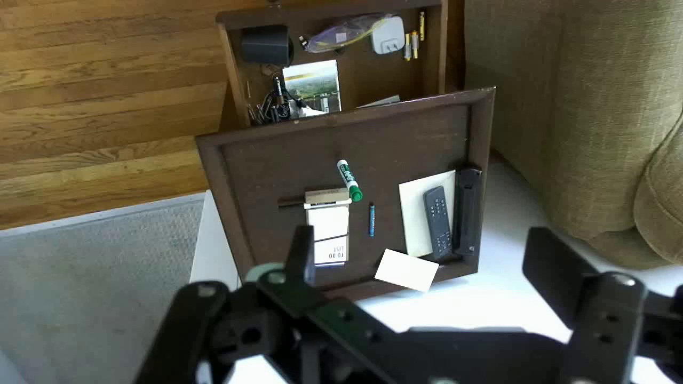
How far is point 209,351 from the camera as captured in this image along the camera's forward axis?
0.090 metres

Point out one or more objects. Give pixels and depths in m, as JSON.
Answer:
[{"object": "white card", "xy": [406, 270], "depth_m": 0.853}, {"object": "cream booklet", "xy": [413, 219], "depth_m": 0.796}, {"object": "long black case", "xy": [468, 213], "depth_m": 0.772}, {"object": "remote", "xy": [437, 221], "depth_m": 0.777}]

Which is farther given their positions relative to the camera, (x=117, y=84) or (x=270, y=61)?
(x=117, y=84)

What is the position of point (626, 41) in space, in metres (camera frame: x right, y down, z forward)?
(0.488, -0.261, 0.676)

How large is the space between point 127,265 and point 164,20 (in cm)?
90.6

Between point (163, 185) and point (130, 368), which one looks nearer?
point (163, 185)

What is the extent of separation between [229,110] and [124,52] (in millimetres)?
648

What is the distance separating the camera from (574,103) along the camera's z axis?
78.9 centimetres

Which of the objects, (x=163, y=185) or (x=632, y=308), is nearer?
(x=632, y=308)

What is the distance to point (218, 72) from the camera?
1233 mm

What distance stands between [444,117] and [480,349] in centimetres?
65.3

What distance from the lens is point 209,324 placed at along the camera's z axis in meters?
0.094

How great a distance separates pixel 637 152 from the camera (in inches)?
29.63

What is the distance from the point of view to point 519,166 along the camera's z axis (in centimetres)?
111.1

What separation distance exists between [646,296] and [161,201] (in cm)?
149.2

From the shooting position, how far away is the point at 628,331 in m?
0.087

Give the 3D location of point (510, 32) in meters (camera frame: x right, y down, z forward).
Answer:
(0.426, -0.411, 1.003)

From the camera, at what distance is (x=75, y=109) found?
1.211 m
